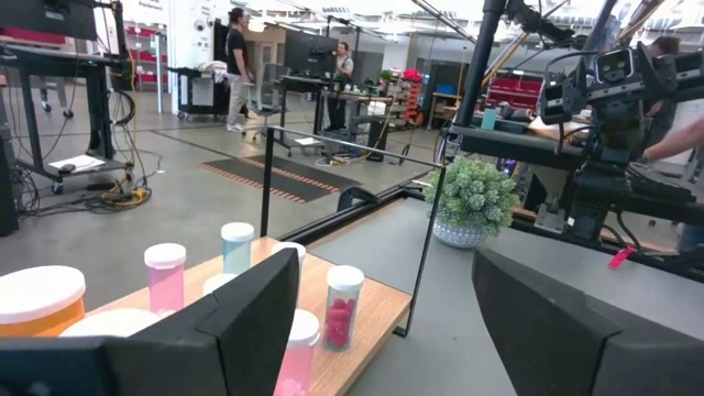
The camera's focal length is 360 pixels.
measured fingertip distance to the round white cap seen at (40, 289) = 0.222 m
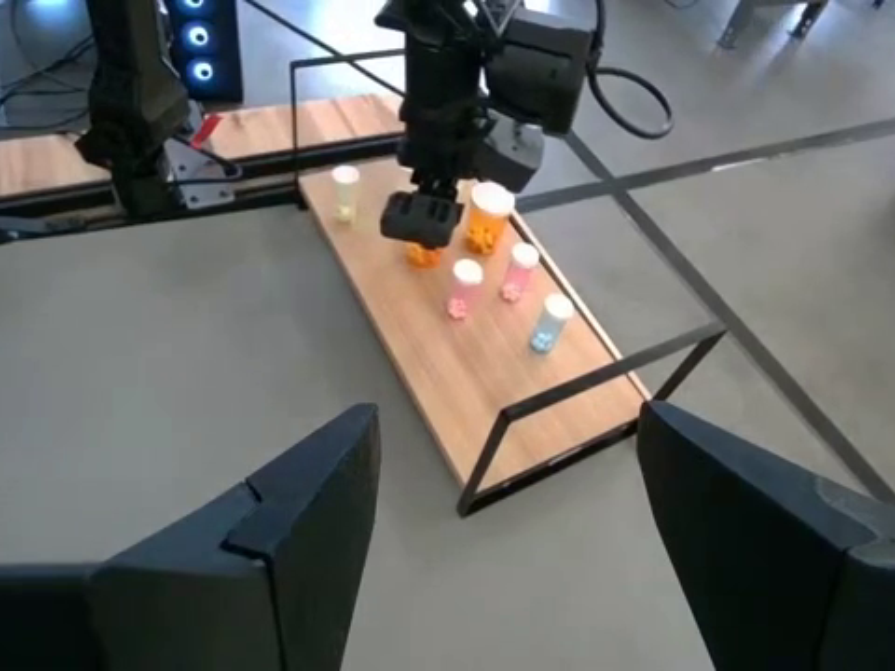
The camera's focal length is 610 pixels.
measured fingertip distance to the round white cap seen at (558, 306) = 0.441 m
